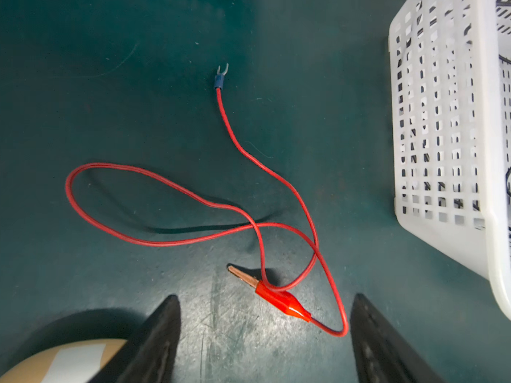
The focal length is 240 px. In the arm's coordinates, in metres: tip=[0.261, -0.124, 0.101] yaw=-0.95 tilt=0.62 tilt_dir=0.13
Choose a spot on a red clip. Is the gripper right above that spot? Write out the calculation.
Red clip: pixel (282, 299)
Spot straight below the gripper: (220, 255)
Gap right in the picture: about 0.043 m
Gap up in the picture: about -0.028 m
Picture right, in the arm's axes = (cos(yaw), sin(yaw)) = (cos(-0.95), sin(-0.95)) = (0.582, -0.813)
Picture up, in the arm's axes = (-sin(yaw), cos(yaw)) = (0.813, 0.582)
Move = gap right * picture right + gap up * picture up = 0.043 * (0.582, -0.813) + (-0.028) * (0.813, 0.582) = (0.002, -0.051) m
New position = tip + move = (0.261, -0.124) + (0.002, -0.051) = (0.263, -0.175) m
Distance to move = sqrt(0.002^2 + (-0.051)^2) = 0.051 m
Lined up (within 0.02 m)? 0.051 >= 0.02, so no
